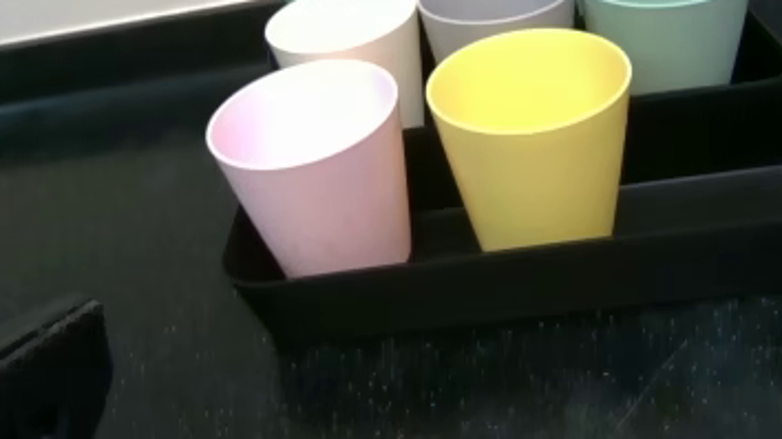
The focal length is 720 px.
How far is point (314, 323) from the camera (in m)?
0.290
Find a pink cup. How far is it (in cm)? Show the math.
Position in the image: (305, 129)
Opposite edges: (294, 66), (324, 271)
Apparent span = sqrt((324 - 294)^2 + (271 - 66)^2) = 207 px
Real span ≈ 8.9 cm
Distance = focal length * real span / apparent span = 720 * 8.9 / 207 = 31.0 cm
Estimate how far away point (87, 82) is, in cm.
56.5
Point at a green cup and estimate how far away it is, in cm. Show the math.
Position in the image: (670, 23)
Opposite edges: (586, 25), (746, 5)
Apparent span = sqrt((746 - 586)^2 + (25 - 5)^2) = 161 px
Real span ≈ 7.1 cm
Distance = focal length * real span / apparent span = 720 * 7.1 / 161 = 31.8 cm
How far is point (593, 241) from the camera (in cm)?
25.8
